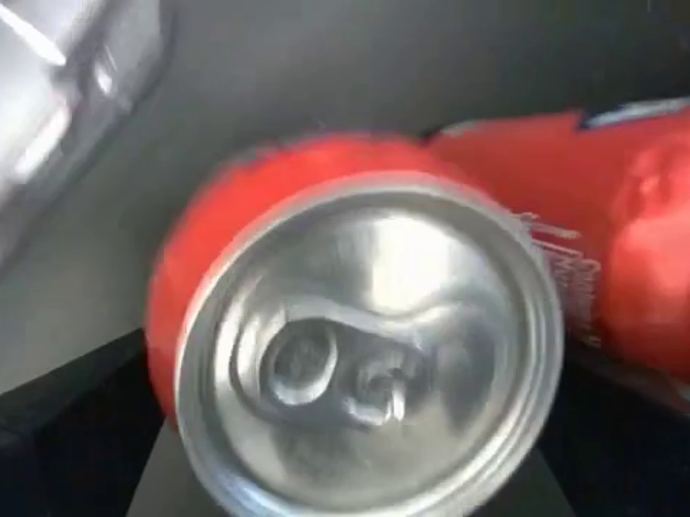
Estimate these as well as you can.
Along the camera's viewing axis, point (x=631, y=118) is 0.096 m out.
Along the camera's viewing axis, point (x=594, y=104) is 0.197 m out.
Measured from the camera, point (x=13, y=141) is 0.148 m away.
From the viewpoint of this photo, point (x=325, y=231) is 0.066 m away.
Looking at point (x=410, y=112) and point (x=350, y=374), the one further back is point (x=410, y=112).
